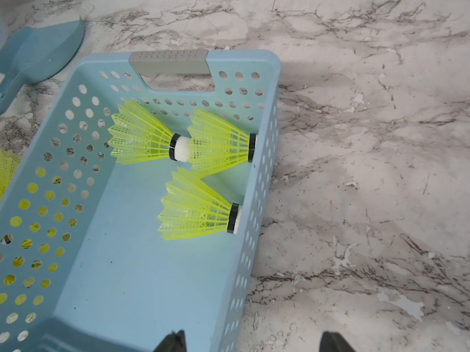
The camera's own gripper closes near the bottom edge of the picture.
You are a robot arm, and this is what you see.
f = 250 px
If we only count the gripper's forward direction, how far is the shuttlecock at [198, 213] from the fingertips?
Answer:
11.9 centimeters forward.
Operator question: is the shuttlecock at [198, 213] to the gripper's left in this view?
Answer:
yes
